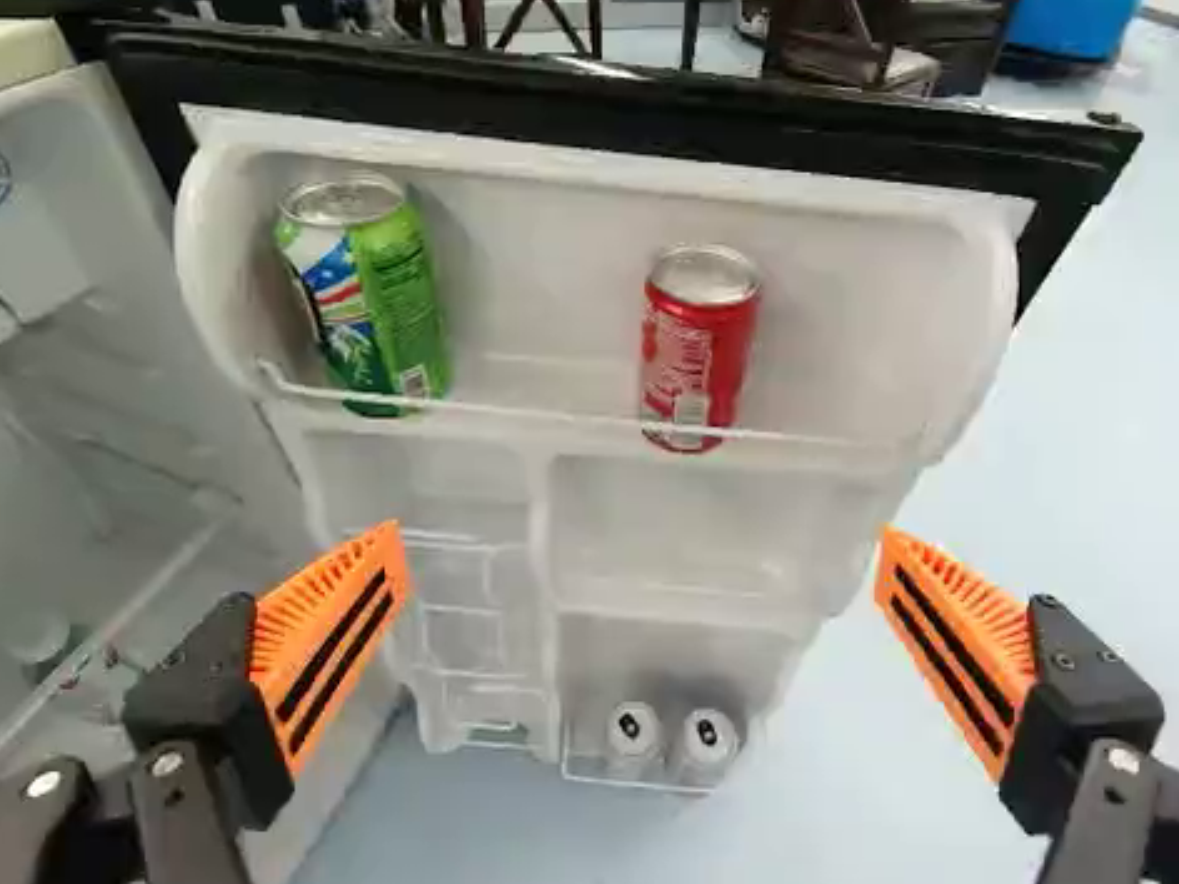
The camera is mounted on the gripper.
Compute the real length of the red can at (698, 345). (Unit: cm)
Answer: My estimate is 10.9 cm.
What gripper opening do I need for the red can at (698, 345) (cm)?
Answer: Somewhere near 5.1 cm.
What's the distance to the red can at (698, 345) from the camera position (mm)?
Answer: Close to 279 mm.
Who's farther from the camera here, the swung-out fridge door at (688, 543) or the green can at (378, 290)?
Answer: The swung-out fridge door.
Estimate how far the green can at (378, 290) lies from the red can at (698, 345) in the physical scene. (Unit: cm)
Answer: Just about 15.0 cm.
